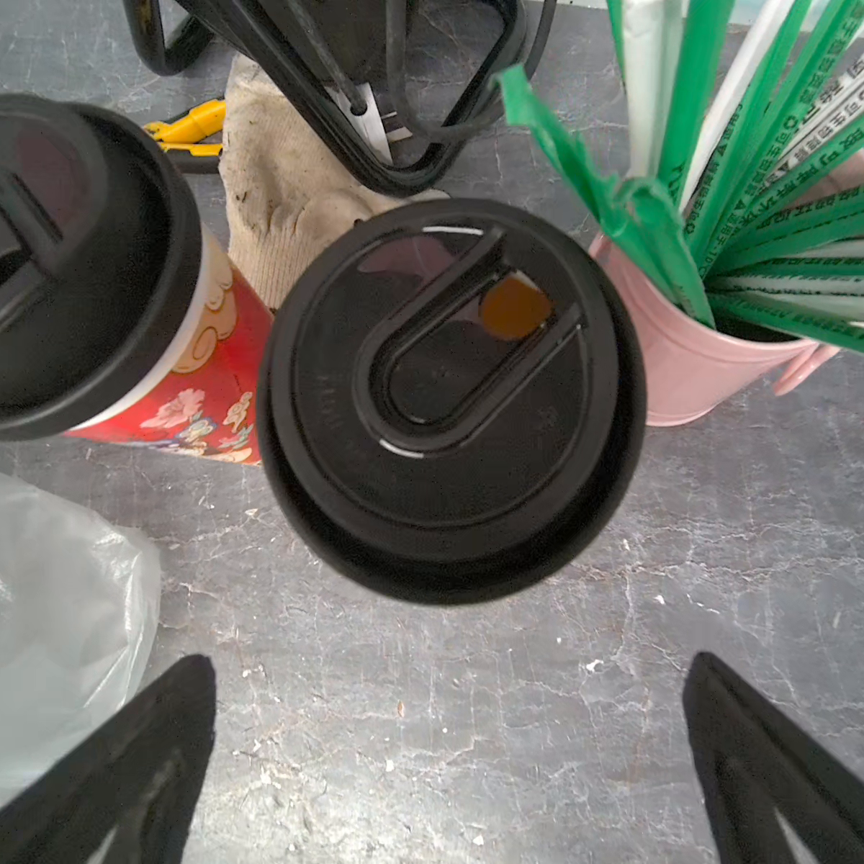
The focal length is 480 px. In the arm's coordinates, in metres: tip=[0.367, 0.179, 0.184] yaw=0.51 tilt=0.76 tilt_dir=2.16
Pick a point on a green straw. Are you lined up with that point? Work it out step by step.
Green straw: pixel (703, 34)
Where the gripper would land, going straight down: (475, 620)
Offset right in the picture ≈ 0.050 m
Offset up in the picture ≈ 0.114 m
Picture right, in the arm's axes = (cos(yaw), sin(yaw)) = (cos(0.51), sin(0.51)) = (0.873, 0.488)
Picture up, in the arm's axes = (-sin(yaw), cos(yaw)) = (-0.488, 0.873)
Move = offset right · picture right + offset up · picture up = 0.050 · (0.873, 0.488) + 0.114 · (-0.488, 0.873) = (-0.012, 0.124) m
New position = tip + move = (0.367, 0.179) + (-0.012, 0.124) = (0.355, 0.303) m
Distance to move = √((-0.012)² + 0.124²) = 0.125 m
Lined up (within 0.02 m)? 0.125 ≥ 0.02, so no
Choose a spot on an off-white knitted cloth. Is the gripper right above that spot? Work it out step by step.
Off-white knitted cloth: pixel (295, 199)
Where the gripper would land, going straight down: (475, 620)
Offset right in the picture ≈ -0.118 m
Offset up in the picture ≈ 0.244 m
Picture right, in the arm's axes = (cos(yaw), sin(yaw)) = (cos(0.51), sin(0.51)) = (0.873, 0.488)
Picture up, in the arm's axes = (-sin(yaw), cos(yaw)) = (-0.488, 0.873)
Move = offset right · picture right + offset up · picture up = -0.118 · (0.873, 0.488) + 0.244 · (-0.488, 0.873) = (-0.222, 0.155) m
New position = tip + move = (0.367, 0.179) + (-0.222, 0.155) = (0.145, 0.334) m
Distance to move = √((-0.222)² + 0.155²) = 0.271 m
Lined up (within 0.02 m)? 0.271 ≥ 0.02, so no
